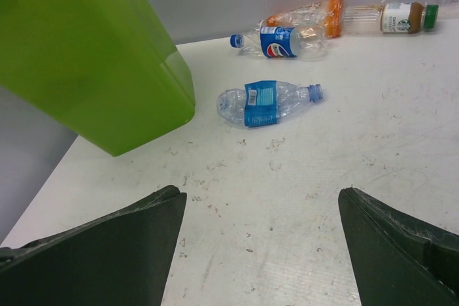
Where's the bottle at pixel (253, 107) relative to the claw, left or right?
Looks like left.
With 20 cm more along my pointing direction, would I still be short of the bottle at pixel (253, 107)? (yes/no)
Yes
